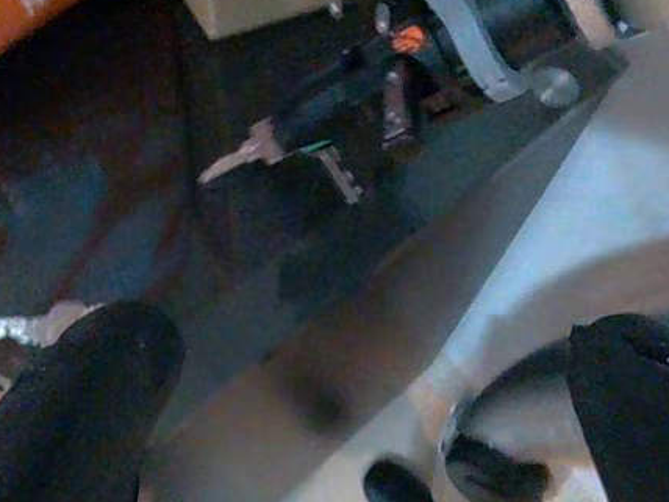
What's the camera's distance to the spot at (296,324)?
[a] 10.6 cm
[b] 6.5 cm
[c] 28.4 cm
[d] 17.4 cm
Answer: c
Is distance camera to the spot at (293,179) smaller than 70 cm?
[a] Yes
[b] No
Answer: a
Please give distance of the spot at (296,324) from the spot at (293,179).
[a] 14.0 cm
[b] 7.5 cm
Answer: b
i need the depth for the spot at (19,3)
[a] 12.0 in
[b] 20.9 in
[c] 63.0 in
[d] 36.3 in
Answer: a
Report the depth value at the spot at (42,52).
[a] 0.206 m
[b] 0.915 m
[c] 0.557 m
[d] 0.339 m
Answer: d
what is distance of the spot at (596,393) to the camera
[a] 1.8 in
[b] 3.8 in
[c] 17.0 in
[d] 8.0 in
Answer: b
